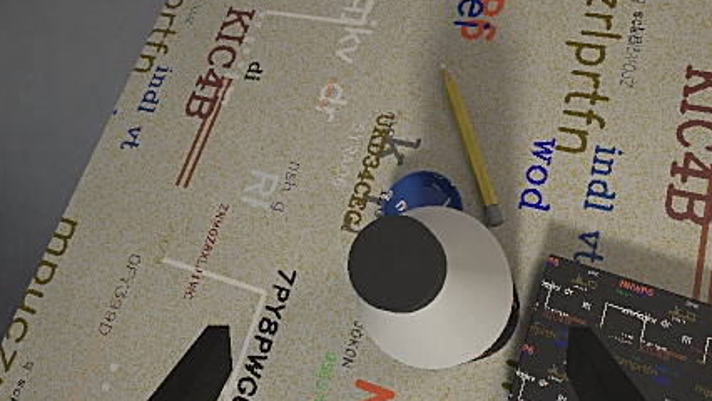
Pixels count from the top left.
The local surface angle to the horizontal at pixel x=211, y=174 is 0 deg.
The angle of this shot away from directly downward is 24 deg.
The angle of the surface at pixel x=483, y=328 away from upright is 27 deg.
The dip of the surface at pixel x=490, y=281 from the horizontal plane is 63 deg.
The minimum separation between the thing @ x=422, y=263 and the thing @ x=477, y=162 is 2 cm.
